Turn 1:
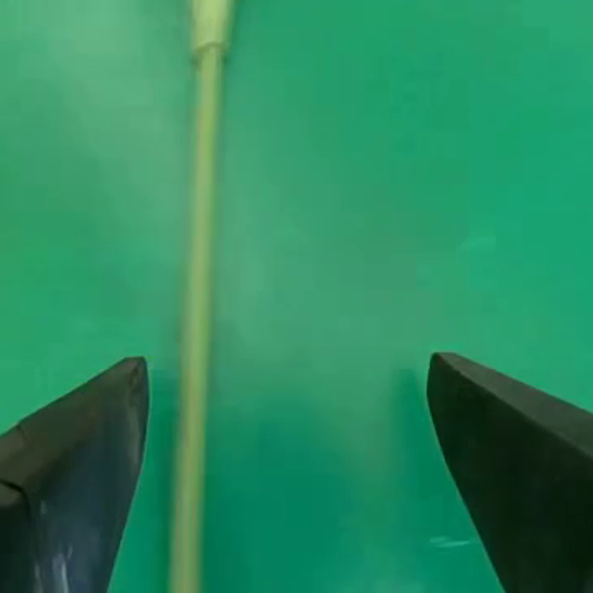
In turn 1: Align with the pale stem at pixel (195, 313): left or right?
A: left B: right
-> A
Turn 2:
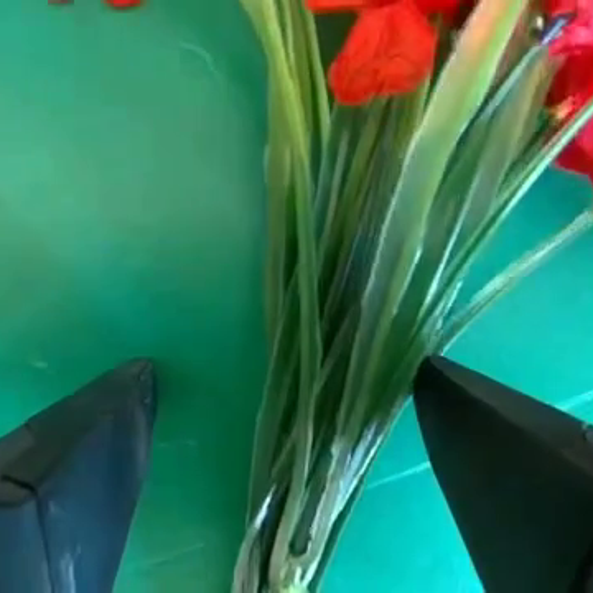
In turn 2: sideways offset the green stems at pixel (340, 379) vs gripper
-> right: 10mm
